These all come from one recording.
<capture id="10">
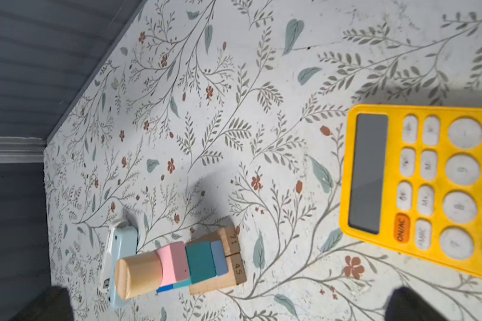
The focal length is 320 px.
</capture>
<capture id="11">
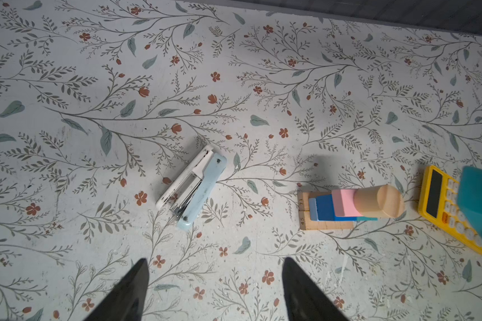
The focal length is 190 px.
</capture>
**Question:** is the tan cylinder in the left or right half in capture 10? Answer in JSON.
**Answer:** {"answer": "left"}

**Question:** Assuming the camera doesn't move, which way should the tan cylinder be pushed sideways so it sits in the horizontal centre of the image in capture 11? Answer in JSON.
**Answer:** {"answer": "left"}

